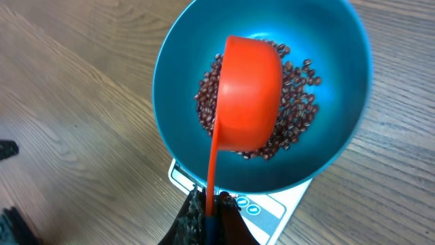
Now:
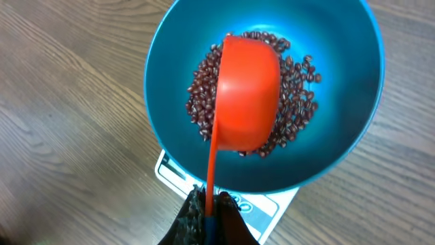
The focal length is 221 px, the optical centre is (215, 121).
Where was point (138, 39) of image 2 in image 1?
[151, 52]
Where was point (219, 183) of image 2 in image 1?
[225, 185]
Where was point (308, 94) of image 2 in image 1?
[308, 97]
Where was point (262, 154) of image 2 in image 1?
[266, 156]
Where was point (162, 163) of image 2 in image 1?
[174, 168]
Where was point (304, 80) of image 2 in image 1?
[305, 84]
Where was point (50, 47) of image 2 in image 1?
[75, 64]
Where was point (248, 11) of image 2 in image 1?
[248, 21]
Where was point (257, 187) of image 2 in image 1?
[257, 188]
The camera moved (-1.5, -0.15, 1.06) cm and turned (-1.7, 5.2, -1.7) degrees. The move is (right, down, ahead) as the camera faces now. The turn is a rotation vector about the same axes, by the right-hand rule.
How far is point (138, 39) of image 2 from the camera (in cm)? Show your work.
Same point in image 1: (151, 52)
Lens distortion: small
Corrected for the turn = (151, 52) rotated by (1.7, -5.2, 1.7) degrees = (130, 40)
Shift in x = 130 - 138 = -8 px, too small to triangulate
Estimated depth: about 31.6 cm
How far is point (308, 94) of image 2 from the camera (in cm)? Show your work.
Same point in image 1: (308, 97)
Lens distortion: small
Corrected for the turn = (308, 97) rotated by (1.7, -5.2, 1.7) degrees = (286, 94)
Shift in x = 286 - 308 = -22 px
Pixels from centre = 286 - 215 = 71 px
Depth = (focal length * move right - pixels from centre * move ahead) / shift = (221 * (-1.5) - 71 * 1.06) / (-22) = (-331.5 - 75.26) / (-22) = -406.76 / (-22) = 18.5 cm
